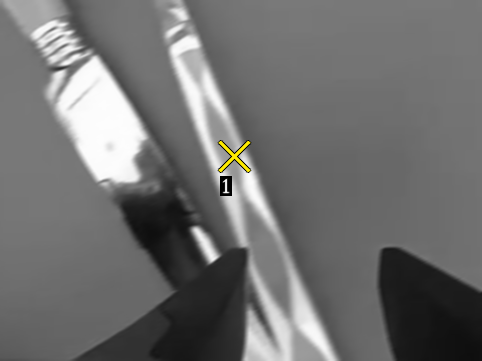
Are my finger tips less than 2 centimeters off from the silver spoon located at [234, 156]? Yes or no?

no

